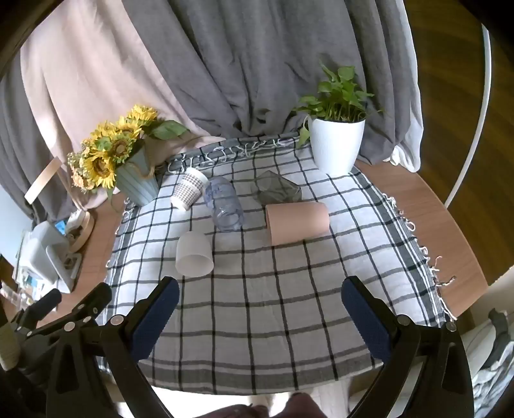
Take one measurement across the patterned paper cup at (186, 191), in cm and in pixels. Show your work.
Physical size ≈ 10.5 cm
Edges: (177, 207), (199, 170)
Size in pixels = sqrt((199 - 177)^2 + (207 - 170)^2) = 43 px
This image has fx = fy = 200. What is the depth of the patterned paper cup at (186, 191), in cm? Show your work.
Distance from the camera = focal length * physical size / size in pixels = 200 * 10.5 / 43 = 48.8 cm
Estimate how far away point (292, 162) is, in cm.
54.0
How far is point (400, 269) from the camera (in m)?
0.288
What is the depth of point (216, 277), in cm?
34.8
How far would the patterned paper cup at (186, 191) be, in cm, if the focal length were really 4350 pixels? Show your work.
Distance from the camera = focal length * physical size / size in pixels = 4350 * 10.5 / 43 = 1062.2 cm
